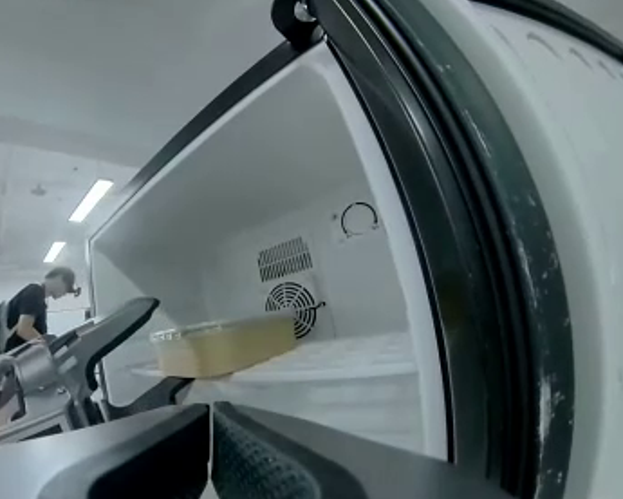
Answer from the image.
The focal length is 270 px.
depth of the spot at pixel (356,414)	13 inches.
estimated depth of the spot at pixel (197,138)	8 inches.
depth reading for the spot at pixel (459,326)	4 inches.
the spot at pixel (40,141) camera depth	36 inches.
